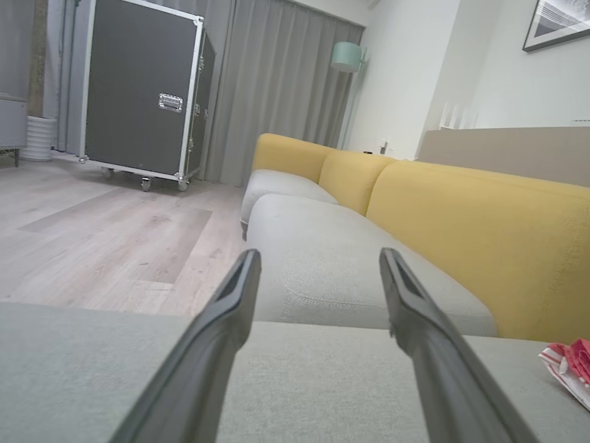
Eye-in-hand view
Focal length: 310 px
distance camera to pixel (x=61, y=122) ... 3.14 meters
distance camera to pixel (x=186, y=195) ... 2.58 meters
distance camera to pixel (x=151, y=277) ... 1.18 meters
distance camera to pixel (x=30, y=76) ... 2.46 meters
distance camera to pixel (x=146, y=153) ... 2.34 meters
distance camera to pixel (x=273, y=192) ... 1.69 meters
viewer distance to pixel (x=523, y=402) ... 0.31 meters
